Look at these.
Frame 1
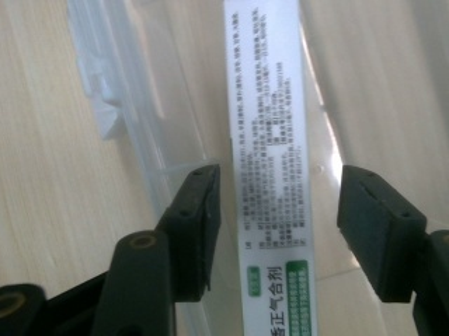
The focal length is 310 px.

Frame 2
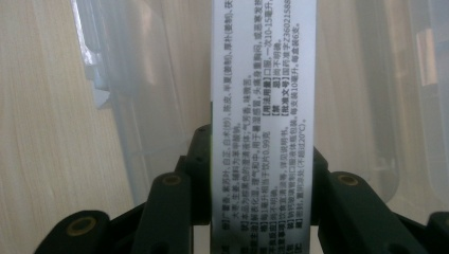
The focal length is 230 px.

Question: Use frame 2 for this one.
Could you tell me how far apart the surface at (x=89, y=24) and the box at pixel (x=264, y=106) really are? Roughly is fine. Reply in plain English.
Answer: Roughly 19 cm.

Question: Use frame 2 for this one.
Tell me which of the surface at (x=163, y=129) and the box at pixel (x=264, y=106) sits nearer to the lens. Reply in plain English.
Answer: The box at pixel (x=264, y=106) is the nearer one.

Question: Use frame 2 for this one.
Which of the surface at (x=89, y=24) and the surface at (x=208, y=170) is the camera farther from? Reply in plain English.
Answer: That would be the surface at (x=89, y=24).

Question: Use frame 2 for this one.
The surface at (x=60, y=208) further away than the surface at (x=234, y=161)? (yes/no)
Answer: Yes

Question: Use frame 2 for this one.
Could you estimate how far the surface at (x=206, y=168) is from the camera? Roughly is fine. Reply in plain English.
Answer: I'd say 8 cm.

